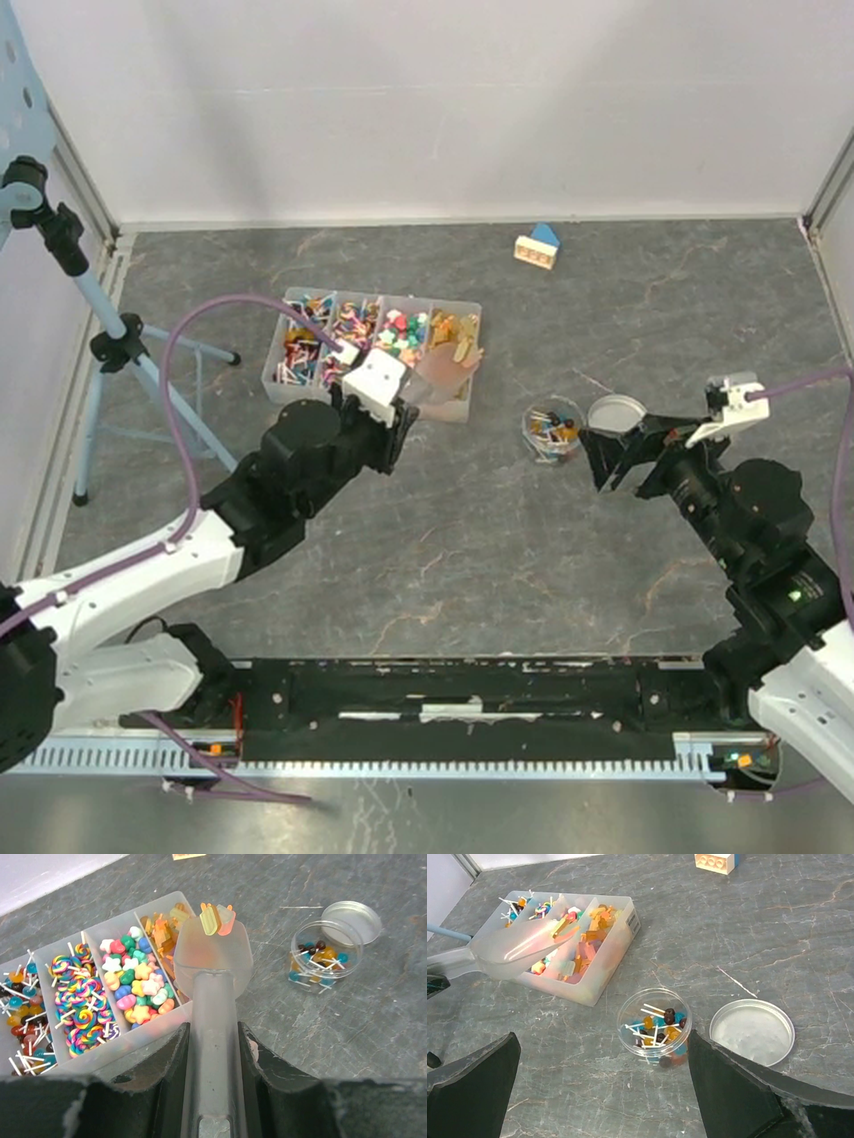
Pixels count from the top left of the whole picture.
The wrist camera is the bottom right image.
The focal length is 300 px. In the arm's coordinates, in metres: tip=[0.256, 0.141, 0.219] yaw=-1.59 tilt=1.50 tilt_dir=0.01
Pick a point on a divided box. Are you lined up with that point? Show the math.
Divided box: at (612, 967)
Going straight down, the gripper lands at: (675, 1128)
Gap right in the picture ≈ -0.061 m
Gap up in the picture ≈ 0.232 m
Picture right, in the arm's axes = (cos(yaw), sin(yaw)) = (cos(-1.59), sin(-1.59)) = (-0.019, -1.000)
Picture up, in the arm's axes = (-sin(yaw), cos(yaw)) = (1.000, -0.019)
Move = gap right × picture right + gap up × picture up = -0.061 × (-0.019, -1.000) + 0.232 × (1.000, -0.019) = (0.233, 0.057) m
New position = tip + move = (0.256, 0.141) + (0.233, 0.057) = (0.489, 0.198) m
Distance to move = √(0.233² + 0.057²) = 0.240 m
Lined up (within 0.02 m)? 0.240 ≥ 0.02, so no
